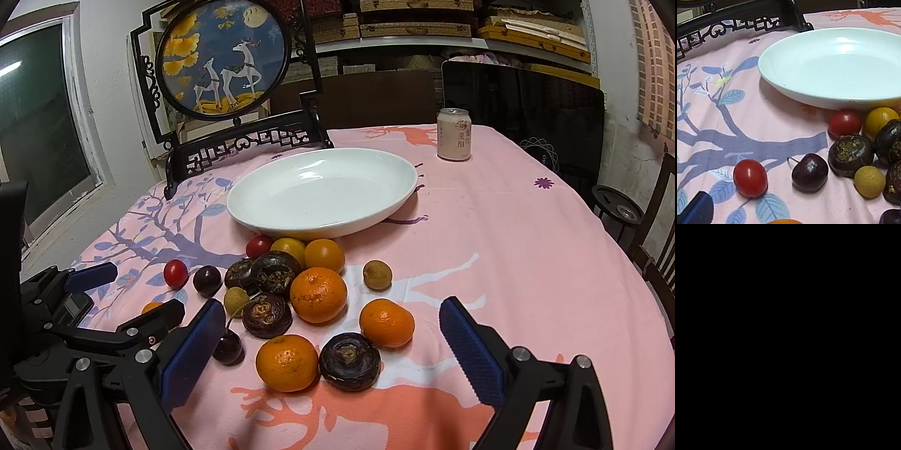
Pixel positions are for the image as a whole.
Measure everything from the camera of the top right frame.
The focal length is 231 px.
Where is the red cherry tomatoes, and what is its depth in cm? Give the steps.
Position in the image: (750, 178)
Opposite edges: (733, 182), (767, 175)
Size in the image = √((767 - 733)² + (182 - 175)²) = 35 px
Actual size ≈ 2.8 cm
Distance = focal length × actual size / size in the image = 231 × 2.8 / 35 = 18.5 cm
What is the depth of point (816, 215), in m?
0.17
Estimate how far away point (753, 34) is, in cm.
51.0
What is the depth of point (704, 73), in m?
0.38
